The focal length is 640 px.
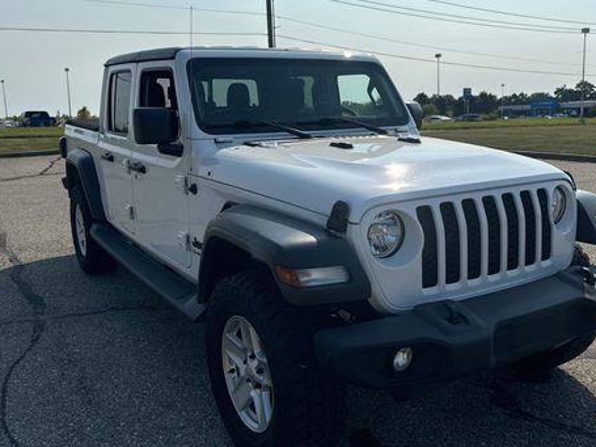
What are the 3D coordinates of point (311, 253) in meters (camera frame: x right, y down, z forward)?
(0.05, 0.12, 2.56)

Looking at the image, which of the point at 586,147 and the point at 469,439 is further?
the point at 586,147

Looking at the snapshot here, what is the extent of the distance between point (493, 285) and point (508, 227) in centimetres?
29

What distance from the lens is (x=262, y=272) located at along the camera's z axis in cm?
297

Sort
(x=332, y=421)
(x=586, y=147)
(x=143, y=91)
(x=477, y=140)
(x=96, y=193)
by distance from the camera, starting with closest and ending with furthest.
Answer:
(x=332, y=421), (x=143, y=91), (x=96, y=193), (x=586, y=147), (x=477, y=140)

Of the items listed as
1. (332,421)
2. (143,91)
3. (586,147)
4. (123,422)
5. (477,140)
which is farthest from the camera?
(477,140)

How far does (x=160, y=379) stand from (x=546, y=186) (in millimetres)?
2494

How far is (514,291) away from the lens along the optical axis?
289cm

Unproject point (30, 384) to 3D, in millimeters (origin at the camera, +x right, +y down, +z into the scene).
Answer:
(-1609, 969, 3938)

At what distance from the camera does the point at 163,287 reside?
414 centimetres

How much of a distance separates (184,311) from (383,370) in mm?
1491

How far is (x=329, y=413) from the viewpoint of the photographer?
8.94 feet

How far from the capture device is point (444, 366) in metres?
2.48

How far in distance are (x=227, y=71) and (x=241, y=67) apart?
111mm

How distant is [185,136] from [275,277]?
163cm

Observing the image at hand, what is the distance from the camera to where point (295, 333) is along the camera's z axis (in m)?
2.68

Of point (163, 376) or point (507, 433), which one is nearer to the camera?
point (507, 433)

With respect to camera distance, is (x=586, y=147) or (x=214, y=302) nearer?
(x=214, y=302)

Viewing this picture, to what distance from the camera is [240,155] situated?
3.57 metres

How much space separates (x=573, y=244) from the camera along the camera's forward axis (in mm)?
3275

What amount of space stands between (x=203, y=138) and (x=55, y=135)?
1129 inches

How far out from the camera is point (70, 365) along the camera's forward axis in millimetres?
4214

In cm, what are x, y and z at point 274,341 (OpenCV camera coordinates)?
(-10, 49, 267)
